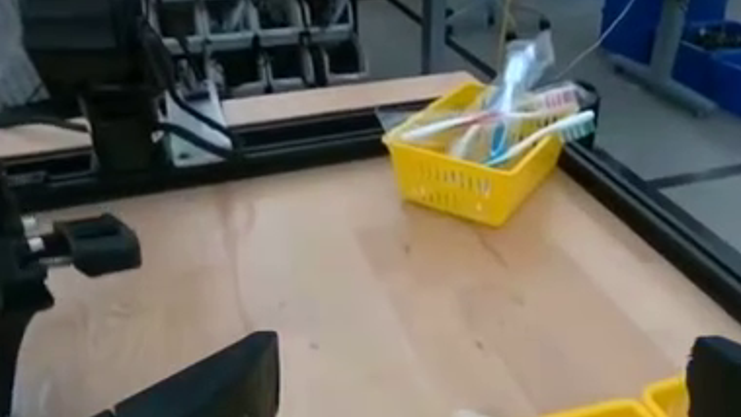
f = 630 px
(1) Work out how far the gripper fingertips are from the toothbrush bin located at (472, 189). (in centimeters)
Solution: 37.7 cm.
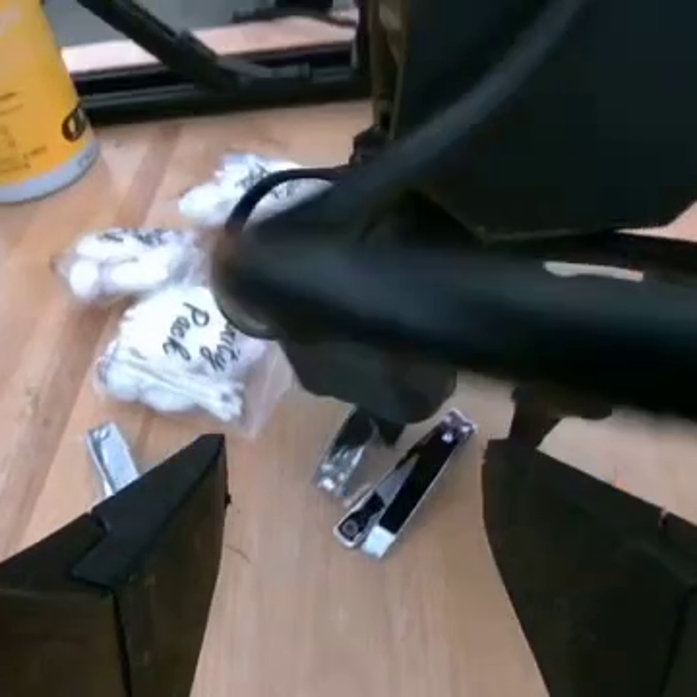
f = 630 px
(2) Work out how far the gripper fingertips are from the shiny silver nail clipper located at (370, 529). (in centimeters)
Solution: 16.5 cm.
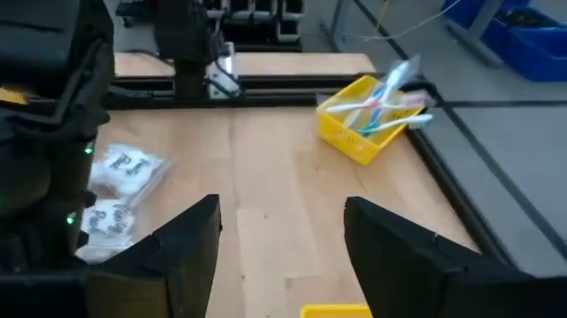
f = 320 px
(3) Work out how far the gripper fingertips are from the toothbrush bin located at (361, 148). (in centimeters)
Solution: 39.4 cm.
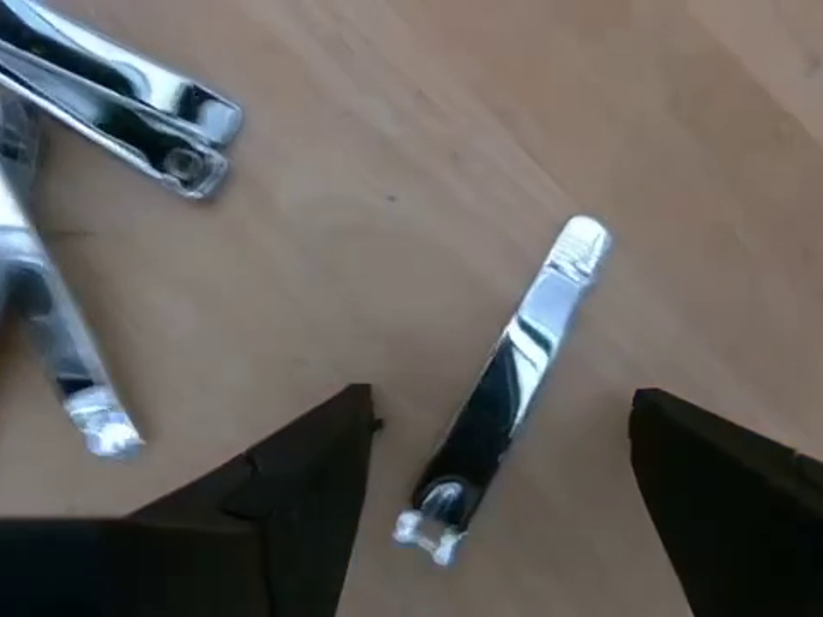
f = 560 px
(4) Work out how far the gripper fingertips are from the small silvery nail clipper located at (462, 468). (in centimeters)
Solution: 1.5 cm.
